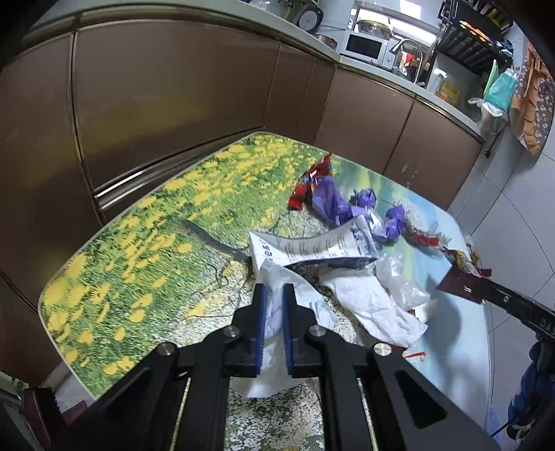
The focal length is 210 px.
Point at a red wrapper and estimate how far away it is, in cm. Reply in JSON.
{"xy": [301, 194], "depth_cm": 29.5}
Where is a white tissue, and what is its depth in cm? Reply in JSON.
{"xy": [357, 288], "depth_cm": 19.6}
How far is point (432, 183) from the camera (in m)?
0.923
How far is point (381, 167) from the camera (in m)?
1.055
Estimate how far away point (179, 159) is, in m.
0.431
